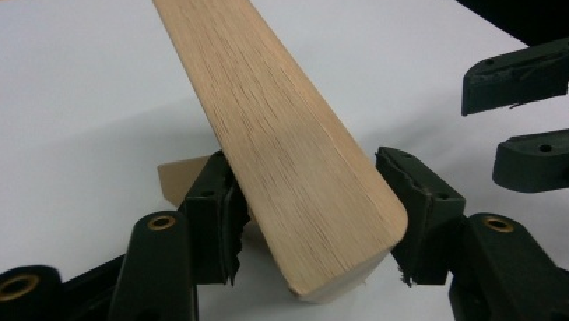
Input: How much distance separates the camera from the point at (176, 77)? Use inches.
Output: From the viewpoint of this photo, the point at (176, 77) is 9.5 in away.
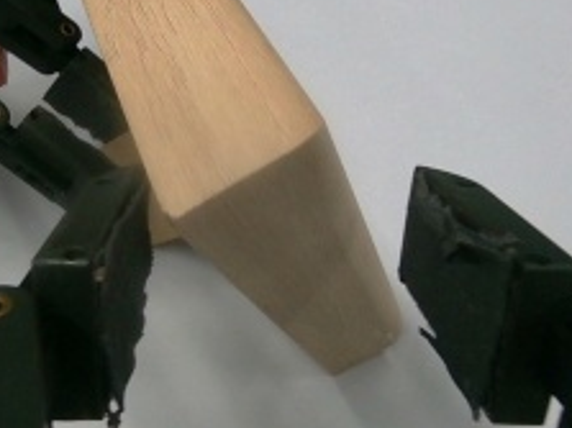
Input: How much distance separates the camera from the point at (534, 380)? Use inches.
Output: From the viewpoint of this photo, the point at (534, 380) is 3.2 in away.
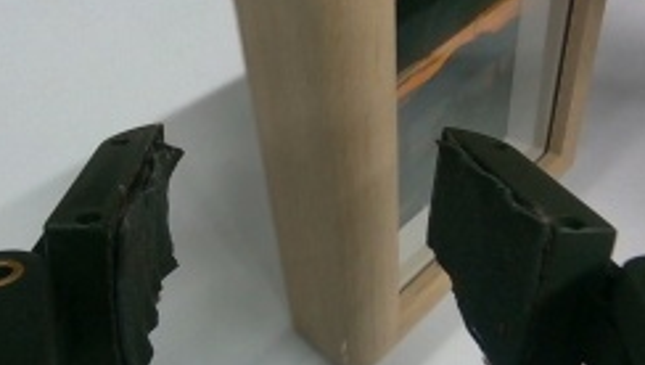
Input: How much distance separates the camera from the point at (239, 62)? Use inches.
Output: From the viewpoint of this photo, the point at (239, 62) is 9.5 in away.
